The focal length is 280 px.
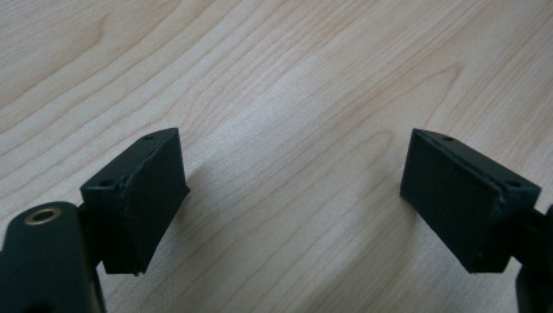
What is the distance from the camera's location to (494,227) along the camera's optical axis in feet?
0.20

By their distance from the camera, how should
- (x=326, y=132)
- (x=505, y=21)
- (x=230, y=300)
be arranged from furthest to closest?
(x=505, y=21) > (x=326, y=132) > (x=230, y=300)

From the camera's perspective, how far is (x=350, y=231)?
0.328 ft

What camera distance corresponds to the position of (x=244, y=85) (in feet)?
0.40

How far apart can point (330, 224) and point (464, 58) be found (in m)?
0.10

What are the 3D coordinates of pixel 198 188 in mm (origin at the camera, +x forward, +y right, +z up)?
(105, -29, -12)

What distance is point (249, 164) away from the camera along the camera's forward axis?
109 millimetres

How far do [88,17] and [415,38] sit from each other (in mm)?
158

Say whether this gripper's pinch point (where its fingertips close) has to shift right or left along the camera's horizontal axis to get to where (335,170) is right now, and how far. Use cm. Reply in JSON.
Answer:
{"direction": "right", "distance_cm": 1.8}

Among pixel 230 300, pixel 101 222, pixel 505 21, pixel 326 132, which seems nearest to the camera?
pixel 101 222

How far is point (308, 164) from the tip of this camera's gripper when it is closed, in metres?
0.01

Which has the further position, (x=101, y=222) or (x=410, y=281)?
(x=410, y=281)

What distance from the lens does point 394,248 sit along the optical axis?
0.321ft

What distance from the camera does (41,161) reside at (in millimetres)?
108

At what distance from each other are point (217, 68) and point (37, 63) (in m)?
0.08

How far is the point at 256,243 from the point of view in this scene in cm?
9.8

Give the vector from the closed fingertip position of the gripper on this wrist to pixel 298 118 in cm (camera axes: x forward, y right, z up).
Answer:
(1.0, 0.4, 1.1)

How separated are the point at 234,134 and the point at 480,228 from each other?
0.09 meters

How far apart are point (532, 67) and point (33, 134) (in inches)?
8.61

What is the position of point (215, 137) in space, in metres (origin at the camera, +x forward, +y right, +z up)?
(0.113, -0.024, 0.008)

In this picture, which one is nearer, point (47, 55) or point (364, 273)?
point (364, 273)

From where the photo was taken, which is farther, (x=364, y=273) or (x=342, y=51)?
(x=342, y=51)

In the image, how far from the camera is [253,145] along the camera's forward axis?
0.369ft

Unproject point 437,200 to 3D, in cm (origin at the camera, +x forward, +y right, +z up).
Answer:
(7.8, 4.4, -1.2)

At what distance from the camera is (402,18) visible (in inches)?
5.49

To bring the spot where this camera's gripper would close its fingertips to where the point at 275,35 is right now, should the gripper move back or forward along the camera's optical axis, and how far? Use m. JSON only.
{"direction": "forward", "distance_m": 0.026}

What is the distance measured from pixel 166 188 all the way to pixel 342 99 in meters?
0.08
